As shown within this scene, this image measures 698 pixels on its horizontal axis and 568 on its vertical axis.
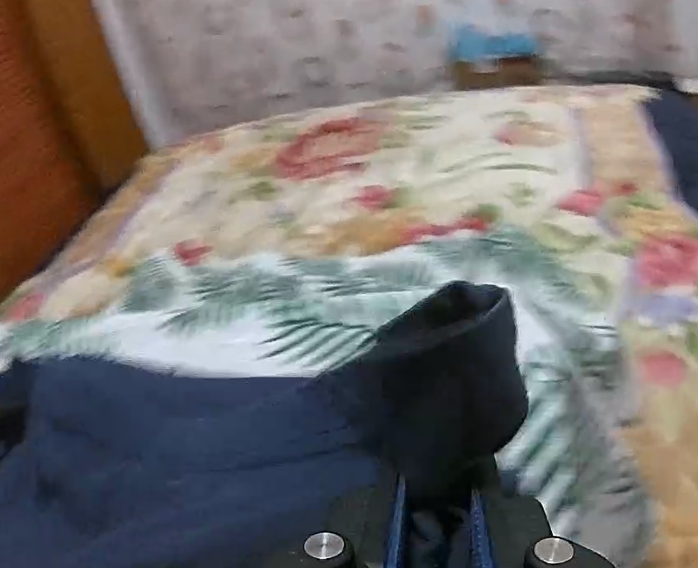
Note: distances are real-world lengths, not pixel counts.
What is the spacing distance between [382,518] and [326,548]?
0.01 m

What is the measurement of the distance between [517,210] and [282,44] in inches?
59.28

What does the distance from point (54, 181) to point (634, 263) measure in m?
1.36

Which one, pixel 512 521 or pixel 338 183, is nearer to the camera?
pixel 512 521

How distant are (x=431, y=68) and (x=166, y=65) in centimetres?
116.1

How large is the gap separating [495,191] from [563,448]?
70.3cm

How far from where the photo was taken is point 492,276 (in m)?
0.54

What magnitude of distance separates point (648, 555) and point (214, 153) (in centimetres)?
129.7

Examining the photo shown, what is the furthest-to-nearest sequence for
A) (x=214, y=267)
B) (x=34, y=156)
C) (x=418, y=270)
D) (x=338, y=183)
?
(x=34, y=156) > (x=338, y=183) > (x=214, y=267) > (x=418, y=270)

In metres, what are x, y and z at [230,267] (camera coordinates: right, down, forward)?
(-0.185, -0.027, 0.779)

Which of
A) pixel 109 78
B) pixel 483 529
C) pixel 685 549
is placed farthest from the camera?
pixel 109 78

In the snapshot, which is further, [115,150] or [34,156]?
[115,150]

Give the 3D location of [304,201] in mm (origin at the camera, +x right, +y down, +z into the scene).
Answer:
(-86, -157, 961)

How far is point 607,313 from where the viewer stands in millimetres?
534

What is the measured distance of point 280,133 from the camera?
1.30 meters

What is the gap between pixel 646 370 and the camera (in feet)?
1.50

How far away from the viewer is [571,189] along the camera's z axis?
2.491ft

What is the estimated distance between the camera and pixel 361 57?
1846 millimetres

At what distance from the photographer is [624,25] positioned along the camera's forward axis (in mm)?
1465

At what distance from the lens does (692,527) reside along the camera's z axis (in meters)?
0.32

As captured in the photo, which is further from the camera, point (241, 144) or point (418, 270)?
point (241, 144)

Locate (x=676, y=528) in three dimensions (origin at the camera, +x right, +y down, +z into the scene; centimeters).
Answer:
(26.6, 20.3, 32.2)

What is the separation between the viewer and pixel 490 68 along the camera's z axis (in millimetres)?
1544
